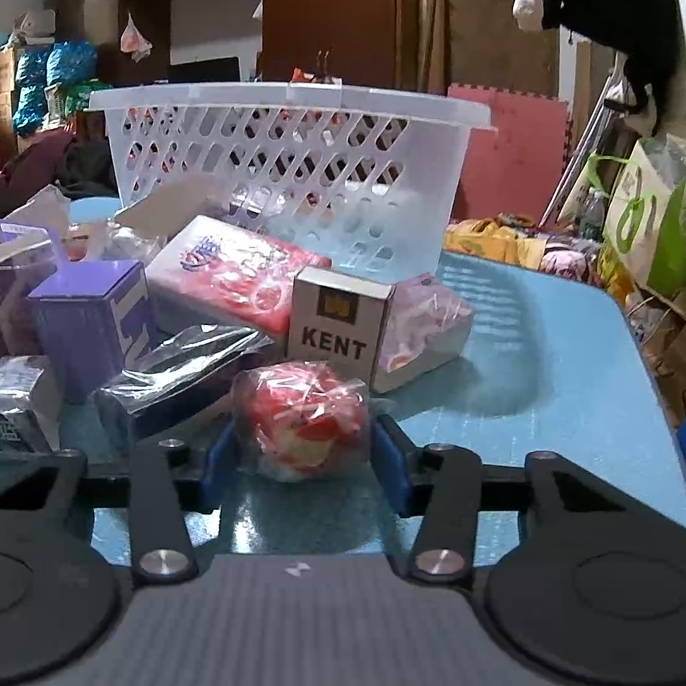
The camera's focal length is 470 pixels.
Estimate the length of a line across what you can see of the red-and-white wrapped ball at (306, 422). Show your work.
True span ≈ 3.4 cm
Opposite edges: (289, 362), (321, 474)
Span in pixels = √((321 − 289)² + (474 − 362)²) = 116 px
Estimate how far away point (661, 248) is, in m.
0.704
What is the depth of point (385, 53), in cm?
213.6
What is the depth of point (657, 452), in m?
0.171
